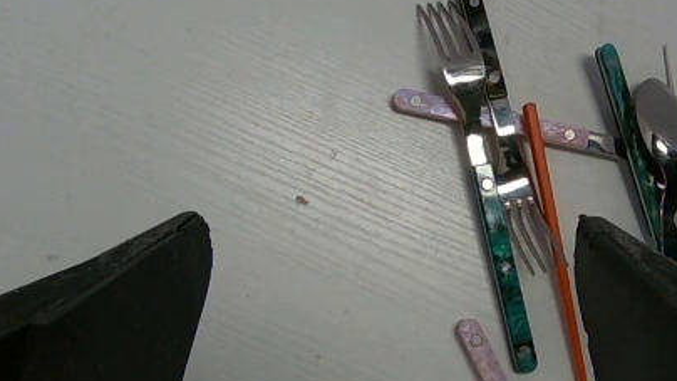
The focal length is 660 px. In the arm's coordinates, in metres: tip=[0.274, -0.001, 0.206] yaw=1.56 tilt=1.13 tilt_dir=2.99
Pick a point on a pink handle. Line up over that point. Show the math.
Pink handle: at (471, 338)
Spot straight below the gripper: (291, 272)
Offset right in the image: about 0.094 m
Offset up in the image: about -0.033 m
Image right, in the arm's axes = (cos(yaw), sin(yaw)) = (cos(1.56), sin(1.56)) = (0.011, 1.000)
Image up, in the arm's axes = (-sin(yaw), cos(yaw)) = (-1.000, 0.011)
Move = offset right * image right + offset up * image up = 0.094 * (0.011, 1.000) + (-0.033) * (-1.000, 0.011) = (0.034, 0.094) m
Goal = tip + move = (0.274, -0.001) + (0.034, 0.094) = (0.308, 0.093) m
Distance to move = sqrt(0.034^2 + 0.094^2) = 0.100 m
Lined up to begin with (within 0.02 m)? 0.100 >= 0.02, so no
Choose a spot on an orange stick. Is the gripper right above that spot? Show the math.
Orange stick: at (532, 123)
Spot straight below the gripper: (291, 272)
Offset right in the image: about 0.126 m
Offset up in the image: about 0.083 m
Image right, in the arm's axes = (cos(yaw), sin(yaw)) = (cos(1.56), sin(1.56)) = (0.011, 1.000)
Image up, in the arm's axes = (-sin(yaw), cos(yaw)) = (-1.000, 0.011)
Move = offset right * image right + offset up * image up = 0.126 * (0.011, 1.000) + 0.083 * (-1.000, 0.011) = (-0.082, 0.127) m
Goal = tip + move = (0.274, -0.001) + (-0.082, 0.127) = (0.192, 0.126) m
Distance to move = sqrt((-0.082)^2 + 0.127^2) = 0.151 m
Lined up (within 0.02 m)? 0.151 >= 0.02, so no
